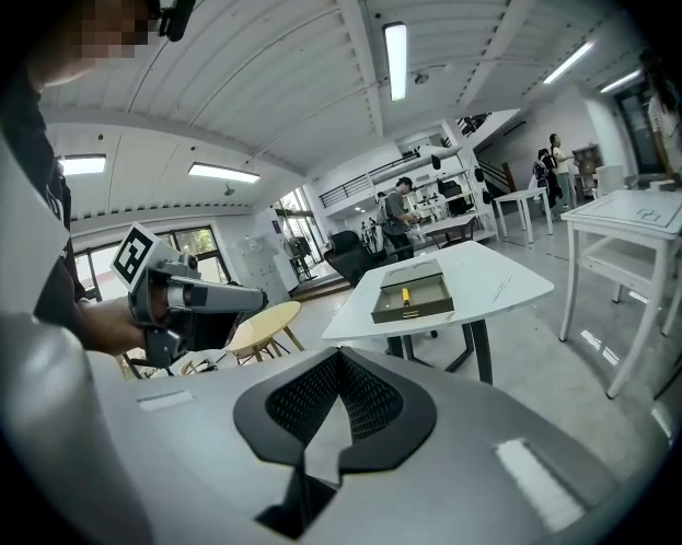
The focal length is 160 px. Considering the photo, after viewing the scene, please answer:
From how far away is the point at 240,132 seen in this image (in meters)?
1.598

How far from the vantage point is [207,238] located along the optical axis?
3170 mm

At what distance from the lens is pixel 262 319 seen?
115.2 centimetres

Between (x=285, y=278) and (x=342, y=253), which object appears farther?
(x=285, y=278)

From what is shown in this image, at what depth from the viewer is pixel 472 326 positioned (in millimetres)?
497

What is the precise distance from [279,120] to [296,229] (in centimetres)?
381.8

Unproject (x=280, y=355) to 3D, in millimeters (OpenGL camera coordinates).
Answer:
(-507, -698, -1274)

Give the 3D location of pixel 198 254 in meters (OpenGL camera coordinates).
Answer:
(-3.061, 0.368, -2.918)

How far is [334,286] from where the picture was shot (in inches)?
141.56

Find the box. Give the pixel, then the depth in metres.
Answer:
(414,311), 0.430 metres

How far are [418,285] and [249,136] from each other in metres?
2.780

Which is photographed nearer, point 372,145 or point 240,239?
point 372,145

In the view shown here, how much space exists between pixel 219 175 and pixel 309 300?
9.767 ft

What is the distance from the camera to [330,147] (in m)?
2.930

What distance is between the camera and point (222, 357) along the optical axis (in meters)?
2.312

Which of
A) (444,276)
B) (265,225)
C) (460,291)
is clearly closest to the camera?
(460,291)

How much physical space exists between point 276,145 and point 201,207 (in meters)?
2.118

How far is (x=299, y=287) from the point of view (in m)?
4.459
